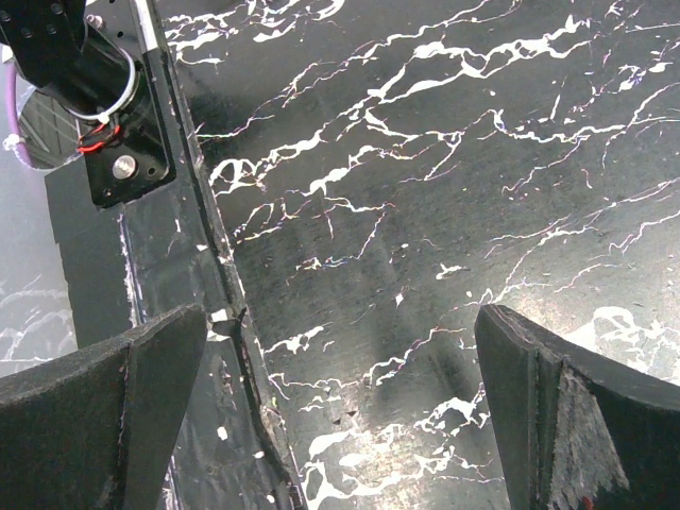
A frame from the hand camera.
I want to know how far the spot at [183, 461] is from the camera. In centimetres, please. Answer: 30.0cm
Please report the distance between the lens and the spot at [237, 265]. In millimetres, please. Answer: 323mm
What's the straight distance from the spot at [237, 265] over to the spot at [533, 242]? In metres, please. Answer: 0.195m
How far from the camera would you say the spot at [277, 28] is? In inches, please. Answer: 14.3in
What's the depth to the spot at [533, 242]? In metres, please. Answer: 0.272m
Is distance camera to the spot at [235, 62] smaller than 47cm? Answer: Yes
